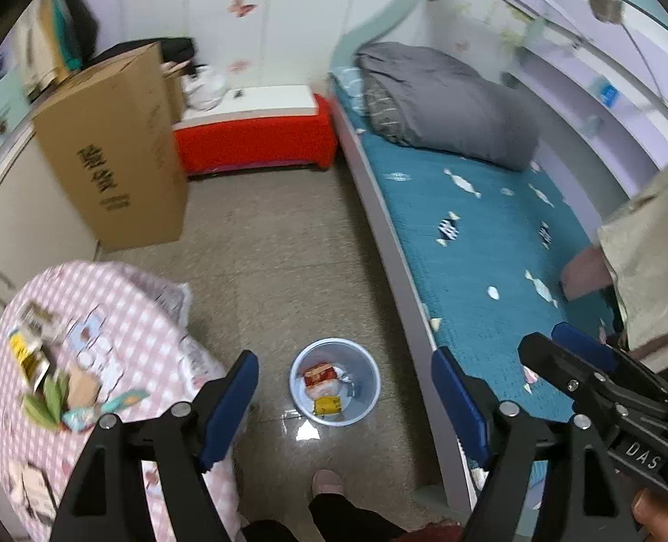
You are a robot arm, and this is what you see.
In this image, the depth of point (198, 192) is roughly 129.5 centimeters.
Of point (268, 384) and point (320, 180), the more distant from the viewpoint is point (320, 180).
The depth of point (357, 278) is 117.8 centimeters.
